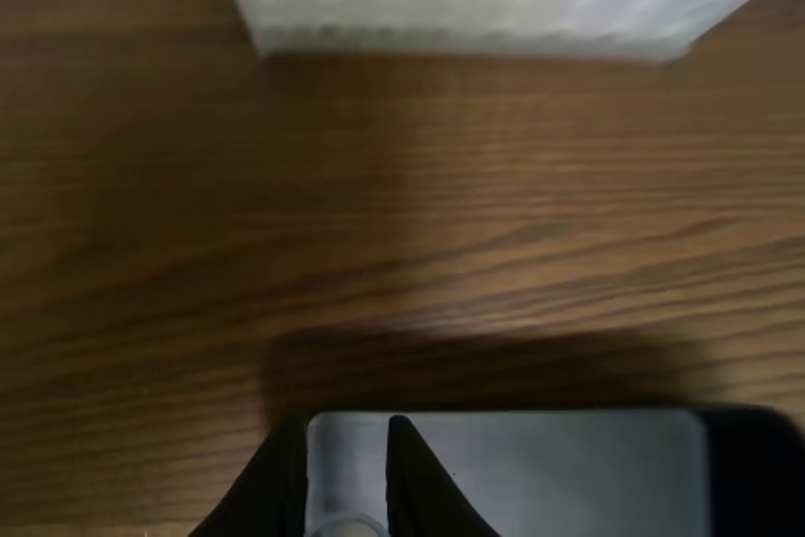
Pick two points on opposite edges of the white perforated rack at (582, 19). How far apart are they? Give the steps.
Physical size ≈ 19.0 cm
Edge pixels: (245, 20), (720, 20)
Apparent size = 720 − 245 = 475 px
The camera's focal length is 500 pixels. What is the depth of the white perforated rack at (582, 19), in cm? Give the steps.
Depth = focal length × physical size ÷ apparent size = 500 × 19.0 ÷ 475 = 20.0 cm
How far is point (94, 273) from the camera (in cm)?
21.6
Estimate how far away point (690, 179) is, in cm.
21.6
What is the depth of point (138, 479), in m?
0.210
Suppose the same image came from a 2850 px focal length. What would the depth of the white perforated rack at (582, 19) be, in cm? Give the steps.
Depth = focal length × physical size ÷ apparent size = 2850 × 19.0 ÷ 475 = 114.0 cm
